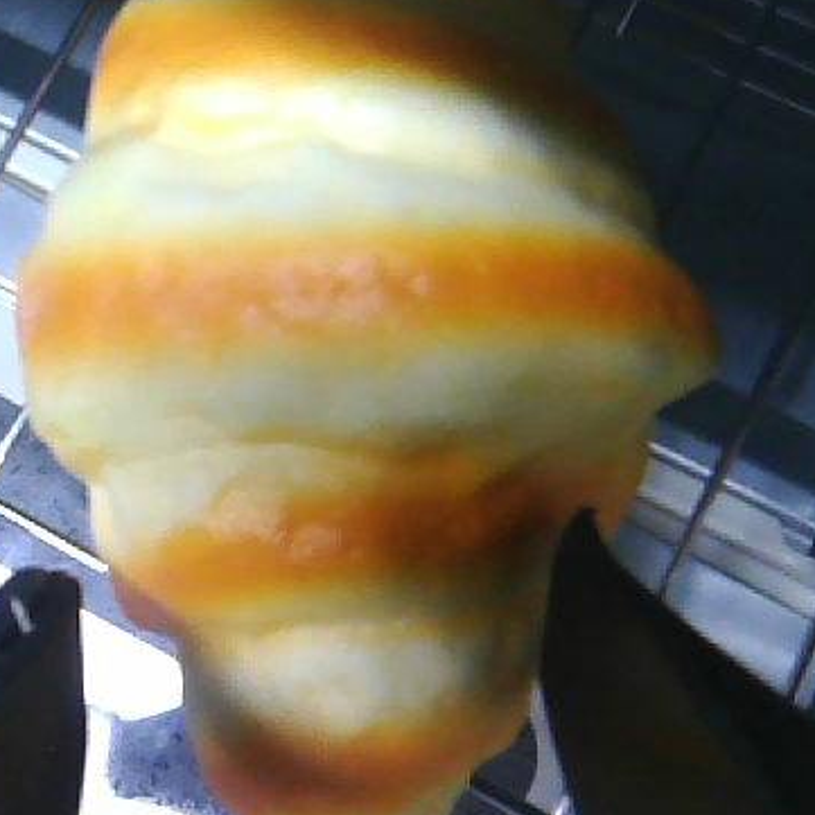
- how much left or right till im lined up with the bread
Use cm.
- right 0.4 cm
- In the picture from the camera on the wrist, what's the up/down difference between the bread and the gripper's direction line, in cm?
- up 3.6 cm
